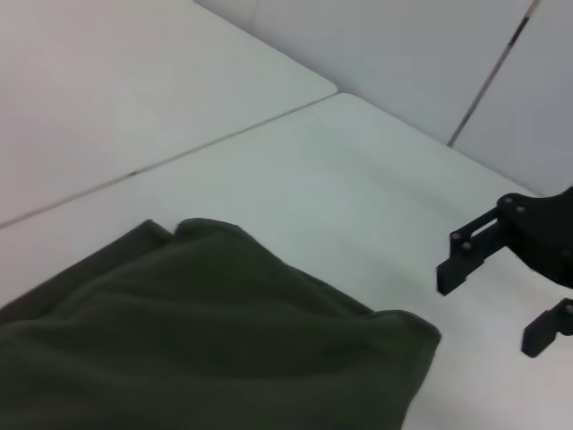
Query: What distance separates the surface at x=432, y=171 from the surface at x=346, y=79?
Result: ~0.223m
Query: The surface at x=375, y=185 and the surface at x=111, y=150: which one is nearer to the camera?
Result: The surface at x=111, y=150.
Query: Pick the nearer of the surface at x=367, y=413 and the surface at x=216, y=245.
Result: The surface at x=367, y=413, by the look of it.
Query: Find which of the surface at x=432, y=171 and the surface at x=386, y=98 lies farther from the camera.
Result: Farther: the surface at x=386, y=98
